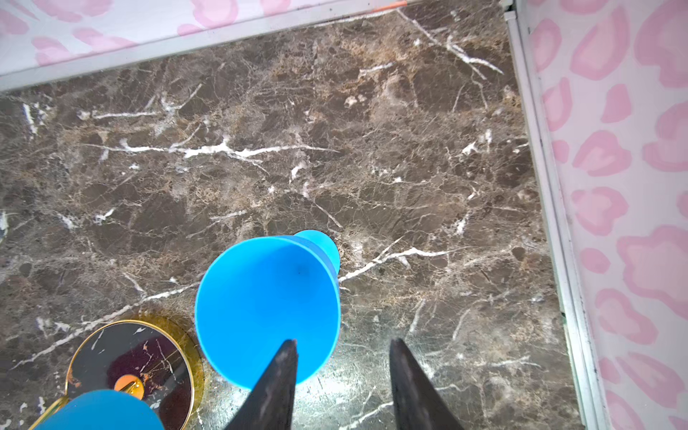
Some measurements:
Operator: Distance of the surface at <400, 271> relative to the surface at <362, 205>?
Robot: A straight line from the surface at <362, 205> to the surface at <400, 271> would be 9.1 cm long.
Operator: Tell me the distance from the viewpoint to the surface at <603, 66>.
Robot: The range from the camera to the surface at <603, 66> is 27.6 cm.
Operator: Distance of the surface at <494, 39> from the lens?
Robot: Measured from the camera, the surface at <494, 39> is 30.6 cm away.
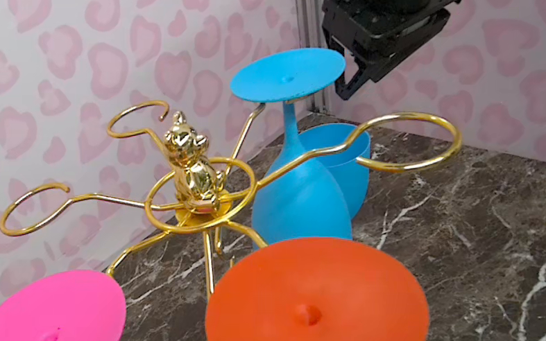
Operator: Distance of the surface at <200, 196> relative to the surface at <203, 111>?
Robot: A straight line from the surface at <203, 111> to the surface at <200, 196> would be 57.5 cm long.
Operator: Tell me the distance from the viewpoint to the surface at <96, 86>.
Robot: The range from the camera to the surface at <96, 86> is 66.1 cm.
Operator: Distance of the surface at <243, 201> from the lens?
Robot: Measured from the camera, the surface at <243, 201> is 26.4 cm away.
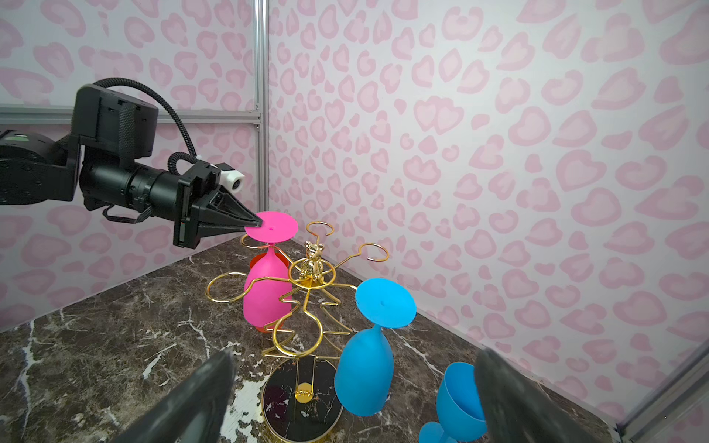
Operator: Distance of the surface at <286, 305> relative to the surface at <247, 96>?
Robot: A straight line from the surface at <247, 96> to the surface at <286, 305> would be 72.8 cm long.
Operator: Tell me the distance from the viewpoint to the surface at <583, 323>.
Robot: The range from the camera to the surface at <583, 323> is 54.8 cm.
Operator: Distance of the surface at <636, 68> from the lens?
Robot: Measured from the camera, the surface at <636, 68> is 41.6 cm away.
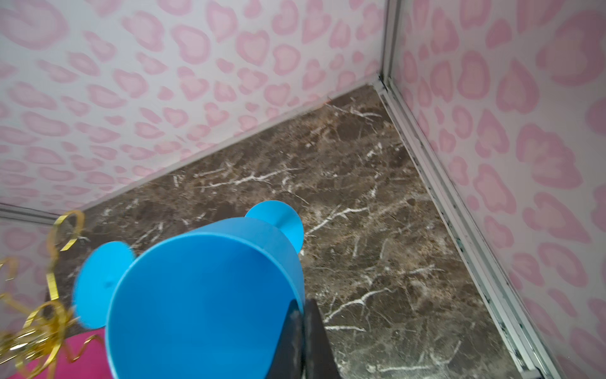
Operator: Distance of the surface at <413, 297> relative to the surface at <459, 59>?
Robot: A straight line from the surface at <459, 59> to the surface at <413, 297> would be 39.9 cm long.
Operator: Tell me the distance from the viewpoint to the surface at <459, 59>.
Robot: The range from the camera to the surface at <459, 59> is 35.4 cm.
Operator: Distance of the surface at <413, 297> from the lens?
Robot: Measured from the camera, the surface at <413, 297> is 39.7 cm away.
